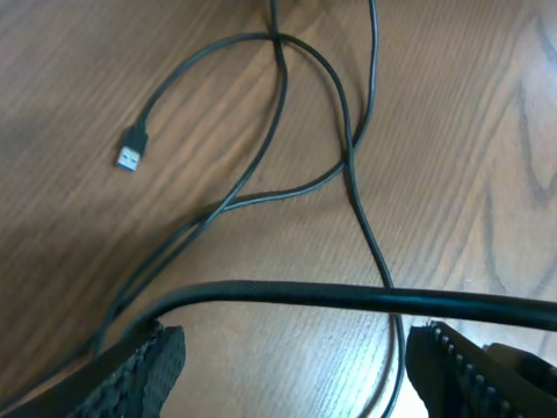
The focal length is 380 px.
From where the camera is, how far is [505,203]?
28.7cm

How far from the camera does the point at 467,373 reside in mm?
67

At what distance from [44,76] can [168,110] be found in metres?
0.091

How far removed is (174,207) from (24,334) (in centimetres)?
11.5

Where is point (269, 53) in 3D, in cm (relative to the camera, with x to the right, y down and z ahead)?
(-0.7, -12.4, 30.1)

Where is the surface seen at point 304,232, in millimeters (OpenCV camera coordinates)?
(19, 17, 264)

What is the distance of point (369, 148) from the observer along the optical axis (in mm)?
287

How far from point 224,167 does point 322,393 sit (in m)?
0.164

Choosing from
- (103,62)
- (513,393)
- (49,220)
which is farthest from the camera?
(103,62)

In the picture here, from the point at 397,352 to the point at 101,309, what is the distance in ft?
0.631

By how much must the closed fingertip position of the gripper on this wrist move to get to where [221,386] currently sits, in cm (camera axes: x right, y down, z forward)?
(-3.9, 7.5, 13.8)

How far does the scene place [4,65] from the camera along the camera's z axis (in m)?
0.276

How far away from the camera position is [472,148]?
297 mm

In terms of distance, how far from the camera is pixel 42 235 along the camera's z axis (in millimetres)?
247

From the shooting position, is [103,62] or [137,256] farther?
[103,62]

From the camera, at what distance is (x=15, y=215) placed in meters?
0.248

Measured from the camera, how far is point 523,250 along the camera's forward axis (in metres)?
0.278

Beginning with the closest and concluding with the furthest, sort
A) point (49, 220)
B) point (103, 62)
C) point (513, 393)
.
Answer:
point (513, 393), point (49, 220), point (103, 62)

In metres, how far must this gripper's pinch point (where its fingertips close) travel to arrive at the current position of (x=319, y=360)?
0.162

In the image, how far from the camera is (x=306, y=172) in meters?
0.277

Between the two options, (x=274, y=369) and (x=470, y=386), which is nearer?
(x=470, y=386)

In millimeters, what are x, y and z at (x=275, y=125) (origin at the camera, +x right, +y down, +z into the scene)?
(-2, -61, 279)

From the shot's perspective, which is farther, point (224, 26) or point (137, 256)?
point (224, 26)

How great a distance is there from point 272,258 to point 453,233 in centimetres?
13.7

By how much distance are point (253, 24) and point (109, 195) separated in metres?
0.175

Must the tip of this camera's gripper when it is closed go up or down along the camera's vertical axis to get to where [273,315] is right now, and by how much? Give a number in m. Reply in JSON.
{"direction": "down", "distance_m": 0.036}

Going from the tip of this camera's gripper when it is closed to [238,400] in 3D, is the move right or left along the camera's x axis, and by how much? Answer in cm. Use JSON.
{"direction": "left", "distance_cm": 2.8}
